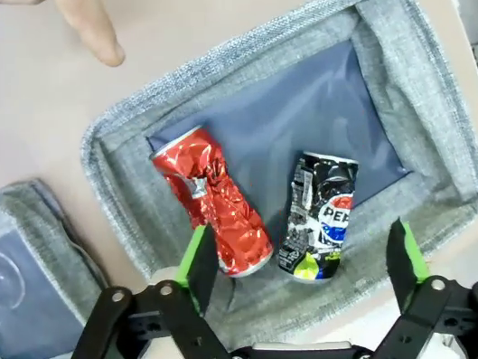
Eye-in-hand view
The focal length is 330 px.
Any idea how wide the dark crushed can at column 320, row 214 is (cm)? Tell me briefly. 5.3 centimeters or so.
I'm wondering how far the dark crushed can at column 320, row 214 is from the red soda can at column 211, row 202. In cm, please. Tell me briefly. About 9.0 centimeters apart.
